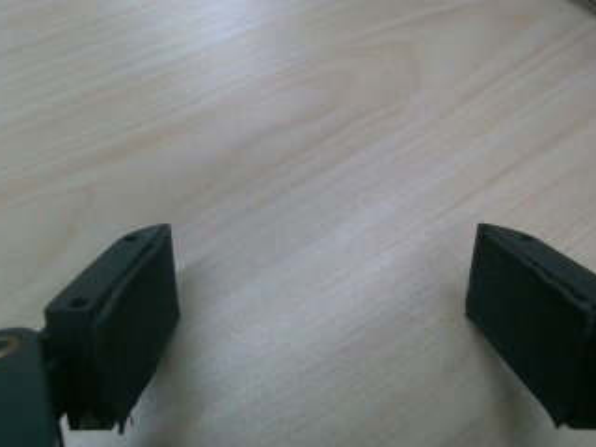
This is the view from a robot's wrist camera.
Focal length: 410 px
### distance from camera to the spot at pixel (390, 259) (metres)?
0.114 metres

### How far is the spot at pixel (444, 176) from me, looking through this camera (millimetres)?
129 millimetres

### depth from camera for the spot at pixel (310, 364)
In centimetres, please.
10.0 centimetres

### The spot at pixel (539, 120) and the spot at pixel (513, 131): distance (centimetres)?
1.2 centimetres

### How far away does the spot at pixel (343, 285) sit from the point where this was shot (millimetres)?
110 millimetres

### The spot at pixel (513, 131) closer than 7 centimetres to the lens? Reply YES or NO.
NO

